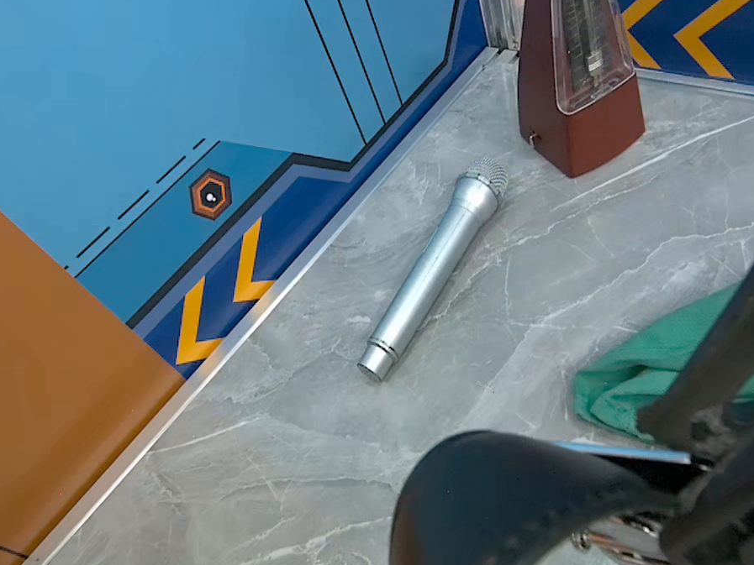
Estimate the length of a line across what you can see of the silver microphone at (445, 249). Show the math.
True size ≈ 23.1 cm
Edge pixels: (373, 377), (495, 162)
Apparent size = √((495 - 373)² + (377 - 162)²) = 247 px
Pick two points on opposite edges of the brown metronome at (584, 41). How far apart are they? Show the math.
True size ≈ 9.6 cm
Edge pixels: (519, 52), (625, 35)
Apparent size = √((625 - 519)² + (52 - 35)²) = 107 px
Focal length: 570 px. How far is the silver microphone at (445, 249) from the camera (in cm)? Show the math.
Distance = focal length · true size / apparent size = 570 · 23.1 / 247 = 53.3 cm
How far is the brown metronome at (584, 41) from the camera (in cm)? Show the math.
Distance = focal length · true size / apparent size = 570 · 9.6 / 107 = 51.1 cm
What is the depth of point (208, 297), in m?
0.584
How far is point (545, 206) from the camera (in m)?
0.562
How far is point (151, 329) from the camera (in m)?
0.548
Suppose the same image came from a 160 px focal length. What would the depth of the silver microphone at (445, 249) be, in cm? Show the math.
Distance = focal length · true size / apparent size = 160 · 23.1 / 247 = 15.0 cm
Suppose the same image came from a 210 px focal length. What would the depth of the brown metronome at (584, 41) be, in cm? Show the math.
Distance = focal length · true size / apparent size = 210 · 9.6 / 107 = 18.8 cm
